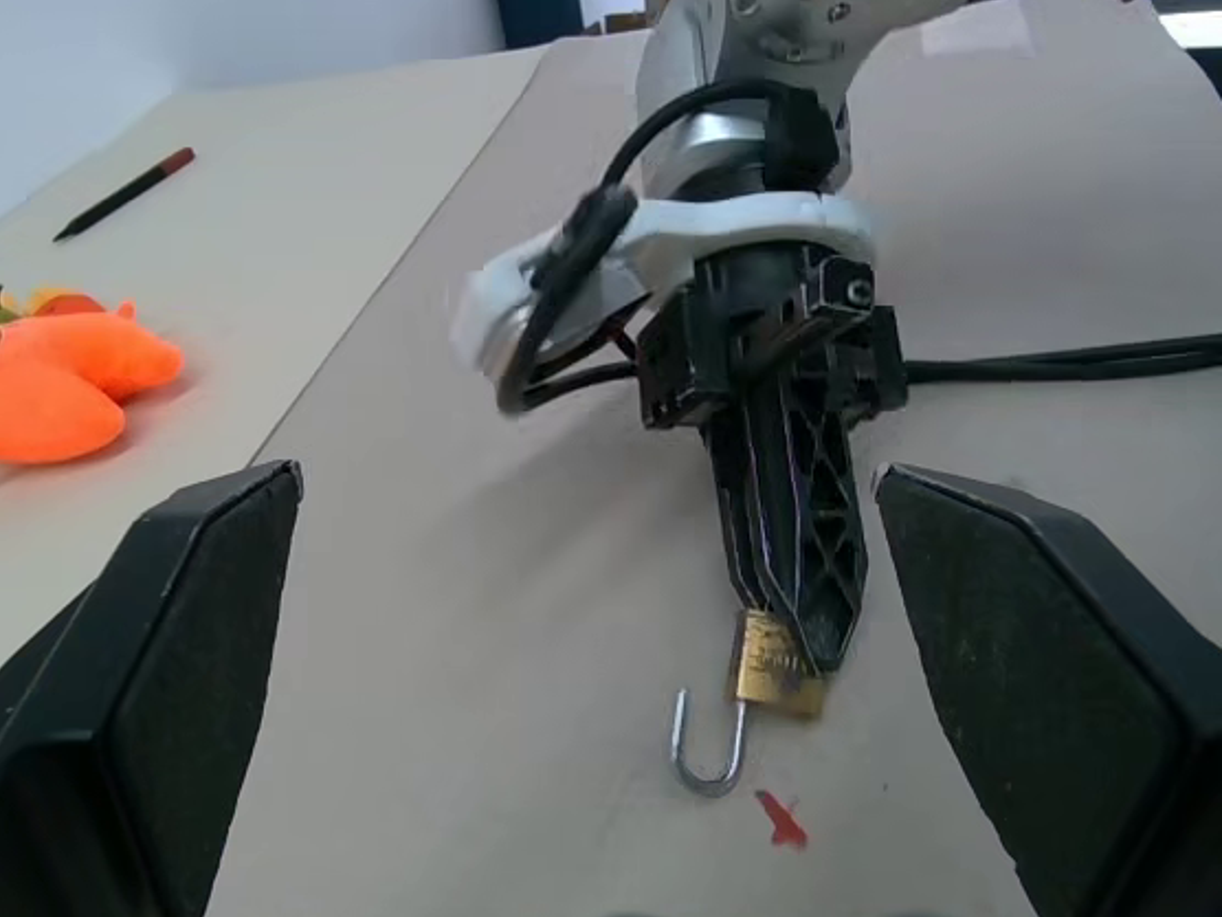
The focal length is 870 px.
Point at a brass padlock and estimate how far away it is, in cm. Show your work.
Position in the image: (770, 678)
Edge pixels: (772, 709), (789, 631)
Apparent span = √((789 − 772)² + (709 − 631)²) = 80 px
True span ≈ 2.0 cm
Depth = focal length × true span ÷ apparent span = 870 × 2.0 ÷ 80 = 21.8 cm
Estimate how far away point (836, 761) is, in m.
0.21
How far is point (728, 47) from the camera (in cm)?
25.1
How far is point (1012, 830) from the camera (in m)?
0.08
